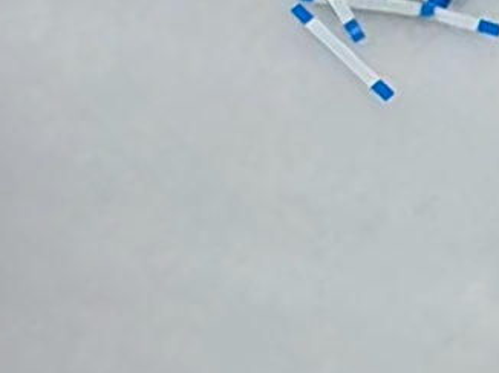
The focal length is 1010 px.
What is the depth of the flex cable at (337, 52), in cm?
36.5
